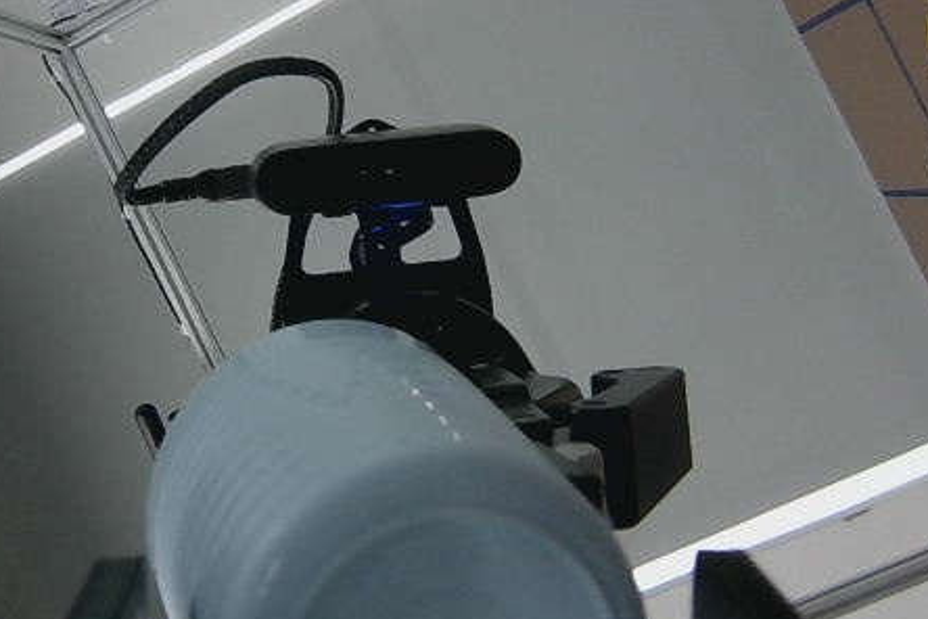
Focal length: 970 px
Prompt: Where does the cup located at (x=373, y=557) sit relative to the end effector, in its frame, along all three axes? Measure in cm. Digits only. Use signs: + is left and up and forward.
Response: (0.8, 1.7, -2.8)

